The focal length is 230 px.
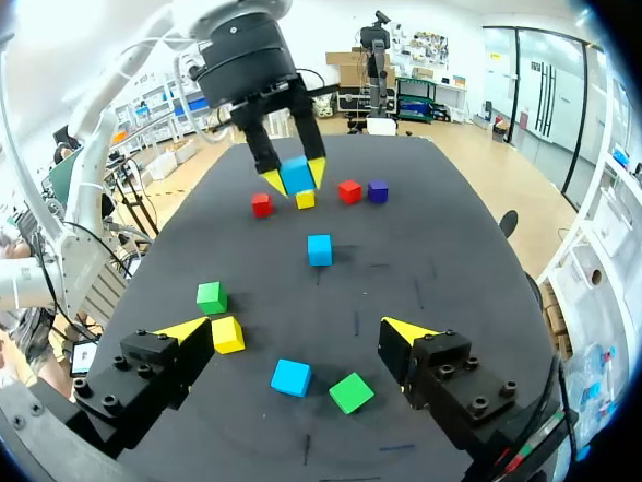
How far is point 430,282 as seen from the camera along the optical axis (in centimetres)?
28.5

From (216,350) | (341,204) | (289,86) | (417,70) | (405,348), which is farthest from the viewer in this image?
(417,70)

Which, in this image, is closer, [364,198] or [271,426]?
[271,426]

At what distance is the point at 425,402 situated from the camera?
2.28 inches

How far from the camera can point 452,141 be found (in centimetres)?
274.8

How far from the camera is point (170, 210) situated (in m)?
1.87

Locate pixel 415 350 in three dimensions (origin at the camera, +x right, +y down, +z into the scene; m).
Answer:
(0.035, 0.039, 0.071)

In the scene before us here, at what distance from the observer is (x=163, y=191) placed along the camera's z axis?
2.19m

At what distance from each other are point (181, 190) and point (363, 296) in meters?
2.49

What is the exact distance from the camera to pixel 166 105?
334.4cm

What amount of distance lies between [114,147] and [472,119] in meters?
6.35

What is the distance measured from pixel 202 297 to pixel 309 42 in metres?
4.53

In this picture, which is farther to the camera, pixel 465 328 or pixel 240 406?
pixel 465 328

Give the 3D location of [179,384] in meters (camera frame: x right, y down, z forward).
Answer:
(-0.051, 0.053, 0.061)

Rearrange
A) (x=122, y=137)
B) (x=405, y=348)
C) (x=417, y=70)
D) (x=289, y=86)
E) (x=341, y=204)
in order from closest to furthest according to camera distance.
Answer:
(x=405, y=348), (x=289, y=86), (x=341, y=204), (x=122, y=137), (x=417, y=70)

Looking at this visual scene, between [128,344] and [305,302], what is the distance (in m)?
0.23

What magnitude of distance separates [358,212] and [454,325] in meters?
0.24

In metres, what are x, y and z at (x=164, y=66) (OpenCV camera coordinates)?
(-2.999, -3.494, 2.742)

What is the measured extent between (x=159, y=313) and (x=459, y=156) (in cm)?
311.6

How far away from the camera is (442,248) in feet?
1.07

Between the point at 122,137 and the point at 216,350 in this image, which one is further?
the point at 122,137

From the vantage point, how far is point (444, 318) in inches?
9.62

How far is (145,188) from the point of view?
2.36 metres
